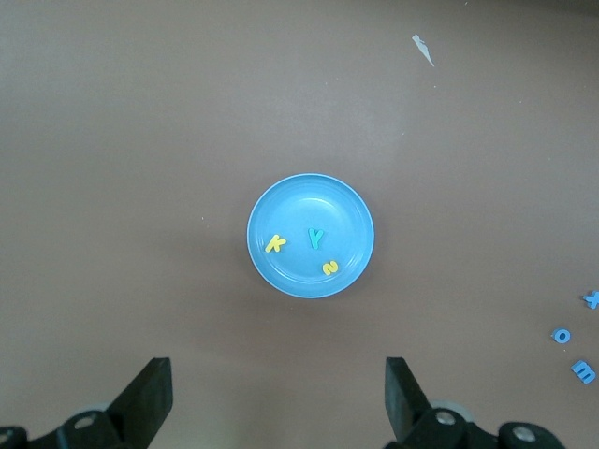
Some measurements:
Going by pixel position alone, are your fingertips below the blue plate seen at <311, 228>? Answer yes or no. Yes.
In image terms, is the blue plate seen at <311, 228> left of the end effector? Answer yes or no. No.
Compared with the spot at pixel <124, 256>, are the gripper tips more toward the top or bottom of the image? Bottom.
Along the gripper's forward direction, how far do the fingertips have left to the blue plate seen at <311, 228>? 42.3 centimeters.
